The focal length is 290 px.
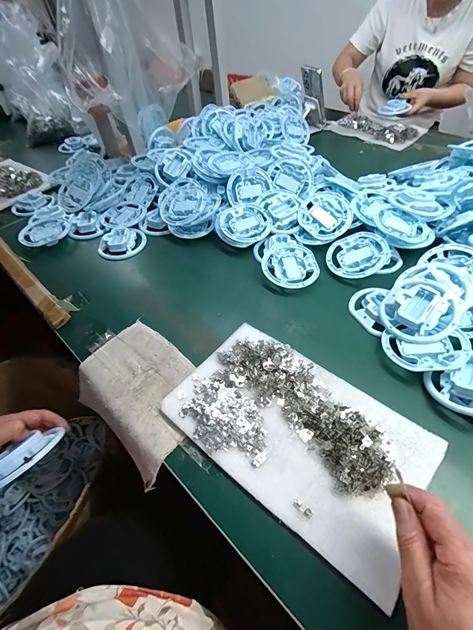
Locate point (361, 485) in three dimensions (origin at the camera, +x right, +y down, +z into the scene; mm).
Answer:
(137, 188, 321)

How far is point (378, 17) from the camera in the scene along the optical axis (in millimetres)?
1065

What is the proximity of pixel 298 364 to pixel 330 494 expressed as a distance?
159 mm

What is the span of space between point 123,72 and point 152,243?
369mm

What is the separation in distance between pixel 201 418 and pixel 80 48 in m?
0.790

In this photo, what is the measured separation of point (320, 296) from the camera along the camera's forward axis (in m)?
0.523

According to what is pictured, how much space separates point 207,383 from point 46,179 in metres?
1.013

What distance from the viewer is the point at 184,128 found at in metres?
0.889

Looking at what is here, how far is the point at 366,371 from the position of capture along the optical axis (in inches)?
17.13

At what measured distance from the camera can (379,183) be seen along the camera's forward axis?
0.706 m

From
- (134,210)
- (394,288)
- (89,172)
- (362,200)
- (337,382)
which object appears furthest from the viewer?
(89,172)

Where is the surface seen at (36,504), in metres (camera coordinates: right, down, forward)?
(-0.530, 0.503, 0.775)

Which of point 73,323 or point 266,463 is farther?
point 73,323

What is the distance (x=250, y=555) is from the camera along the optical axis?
0.316 meters

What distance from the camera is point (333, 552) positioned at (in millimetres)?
296

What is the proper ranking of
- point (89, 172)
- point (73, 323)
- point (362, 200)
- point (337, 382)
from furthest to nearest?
point (89, 172) > point (362, 200) > point (73, 323) > point (337, 382)

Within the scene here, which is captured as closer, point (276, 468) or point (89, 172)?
point (276, 468)

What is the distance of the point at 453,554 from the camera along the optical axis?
0.211 meters

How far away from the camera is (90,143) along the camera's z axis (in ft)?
3.783

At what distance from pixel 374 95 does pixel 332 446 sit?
150.3cm

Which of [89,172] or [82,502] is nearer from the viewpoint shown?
[82,502]

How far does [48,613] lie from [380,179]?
37.84 inches

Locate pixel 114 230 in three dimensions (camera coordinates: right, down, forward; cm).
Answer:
(-28.5, -19.6, 68.2)
